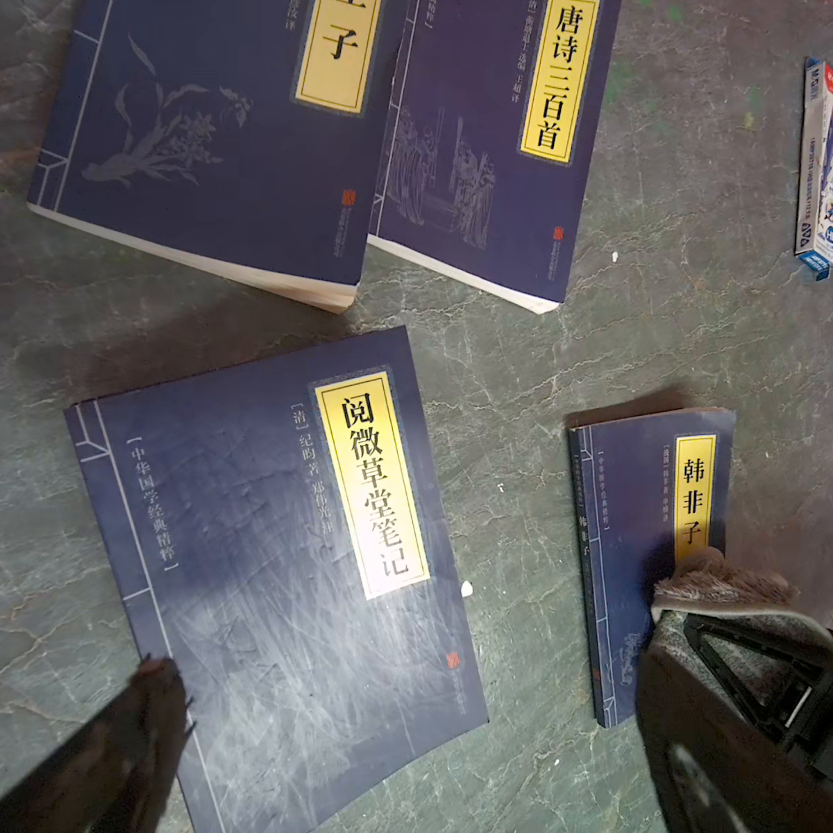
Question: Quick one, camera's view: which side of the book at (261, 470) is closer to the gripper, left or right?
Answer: Right

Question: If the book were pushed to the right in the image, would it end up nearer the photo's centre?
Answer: Yes

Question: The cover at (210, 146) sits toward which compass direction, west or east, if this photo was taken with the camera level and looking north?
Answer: West

